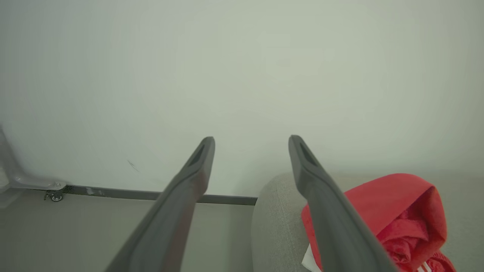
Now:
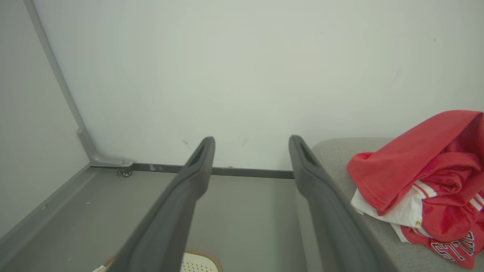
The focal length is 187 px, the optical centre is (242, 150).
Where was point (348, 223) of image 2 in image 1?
on the gripper
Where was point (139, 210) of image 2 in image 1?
[67, 246]
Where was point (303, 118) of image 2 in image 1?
[262, 146]
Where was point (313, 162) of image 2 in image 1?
on the gripper
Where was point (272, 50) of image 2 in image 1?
[232, 76]
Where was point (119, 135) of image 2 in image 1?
[49, 152]
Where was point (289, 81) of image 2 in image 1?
[249, 108]
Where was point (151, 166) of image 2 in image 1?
[89, 189]
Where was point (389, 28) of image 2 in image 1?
[344, 69]
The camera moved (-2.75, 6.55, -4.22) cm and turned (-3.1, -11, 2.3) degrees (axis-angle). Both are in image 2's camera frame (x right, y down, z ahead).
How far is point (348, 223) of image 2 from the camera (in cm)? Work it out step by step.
Match in image 1: it moves with the camera, so can't triangulate
Estimated depth ≈ 6.2 cm
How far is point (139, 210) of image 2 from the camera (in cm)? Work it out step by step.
Match in image 1: (67, 246)
Lens distortion: too large to triangulate
Estimated depth ≈ 78.7 cm
